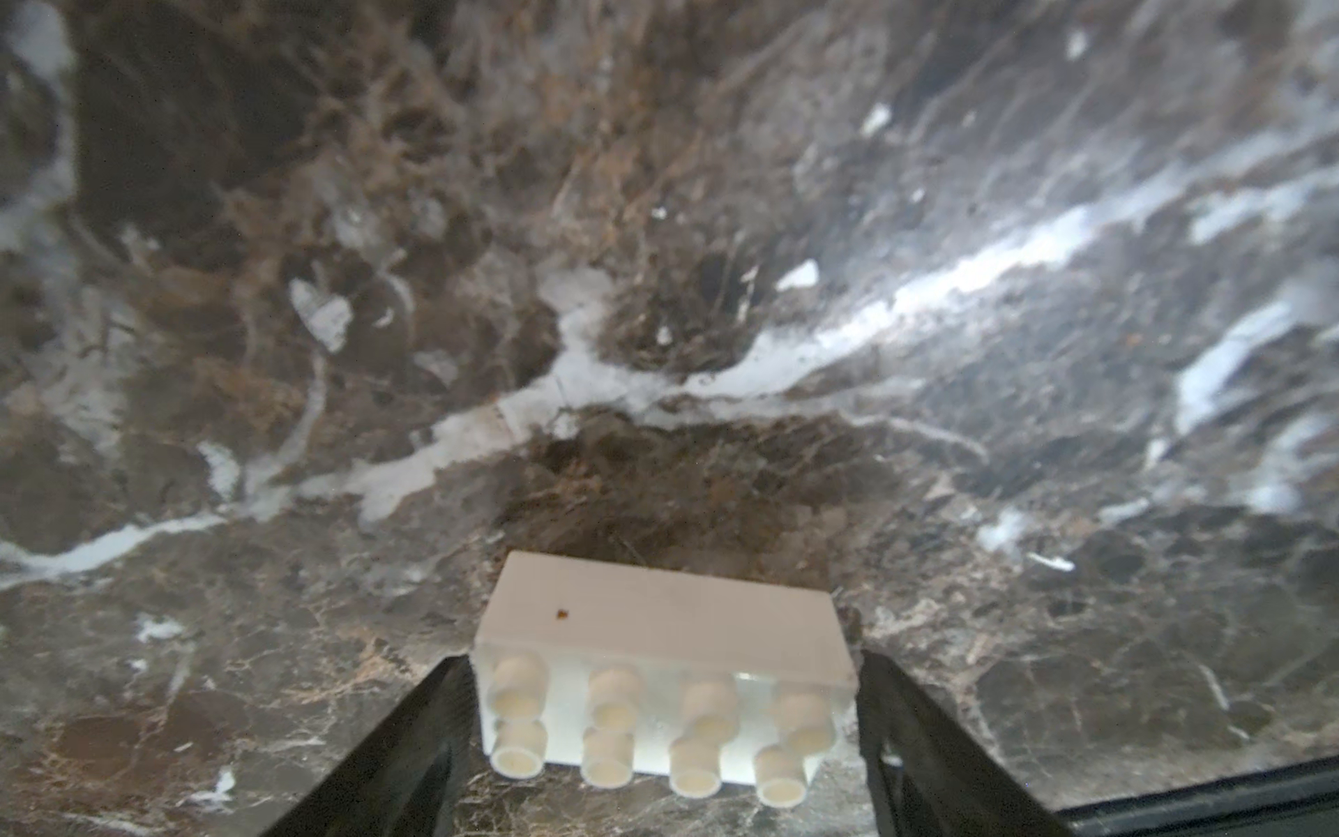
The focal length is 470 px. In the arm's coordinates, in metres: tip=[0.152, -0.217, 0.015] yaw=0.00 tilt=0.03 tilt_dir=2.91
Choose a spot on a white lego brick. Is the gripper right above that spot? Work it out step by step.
White lego brick: at (653, 624)
Spot straight below the gripper: (664, 684)
Offset right in the image ≈ -0.002 m
Offset up in the image ≈ 0.021 m
Image right, in the arm's axes = (cos(yaw), sin(yaw)) = (cos(0.00), sin(0.00)) = (1.000, 0.000)
Image up, in the arm's axes = (-sin(yaw), cos(yaw)) = (0.000, 1.000)
Move = offset right × image right + offset up × image up = -0.002 × (1.000, 0.000) + 0.021 × (0.000, 1.000) = (-0.002, 0.021) m
Target = tip + move = (0.152, -0.217) + (-0.002, 0.021) = (0.150, -0.196) m
Length of the move = √((-0.002)² + 0.021²) = 0.021 m
Lined up (within 0.02 m)? 0.021 ≥ 0.02, so no
